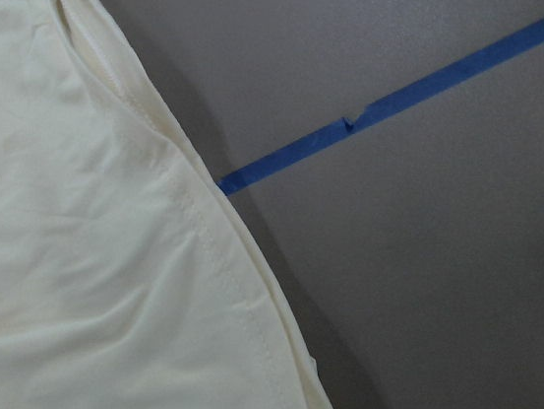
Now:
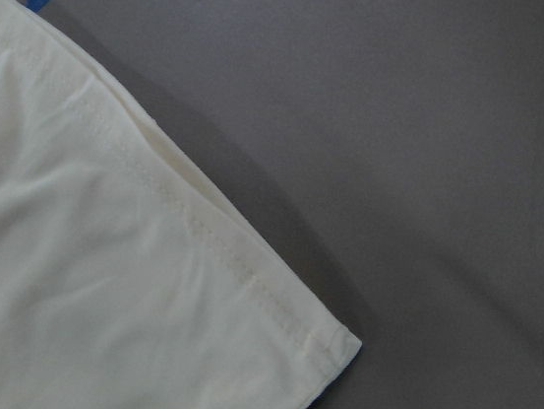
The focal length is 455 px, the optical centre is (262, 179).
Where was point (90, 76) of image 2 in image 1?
[264, 292]
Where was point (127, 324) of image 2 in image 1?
out of view
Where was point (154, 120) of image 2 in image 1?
[314, 360]
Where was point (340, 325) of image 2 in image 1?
out of view
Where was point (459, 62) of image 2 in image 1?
out of view
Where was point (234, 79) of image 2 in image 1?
[409, 353]
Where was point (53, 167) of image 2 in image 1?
[205, 366]
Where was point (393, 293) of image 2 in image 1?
out of view
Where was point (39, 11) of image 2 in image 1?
[231, 195]
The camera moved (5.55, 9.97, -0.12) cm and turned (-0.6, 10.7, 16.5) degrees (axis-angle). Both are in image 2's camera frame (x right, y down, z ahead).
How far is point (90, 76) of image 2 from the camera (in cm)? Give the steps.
Same point in image 1: (264, 292)
Lens distortion: small
With the camera's turn undone = (264, 292) rotated by (0.6, -10.7, -16.5) degrees = (211, 295)
Shift in y = 295 - 76 = 219 px
Pixels from centre = 295 - 179 = 116 px
Depth = (focal length * move down - pixels from centre * move ahead) / shift = (455 * 9.97 - 116 * (-0.12)) / 219 = (4536.35 - (-13.92)) / 219 = 4550.27 / 219 = 20.8 cm
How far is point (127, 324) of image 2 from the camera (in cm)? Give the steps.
Same point in image 1: out of view, so can't triangulate
Depth ≈ 19.3 cm
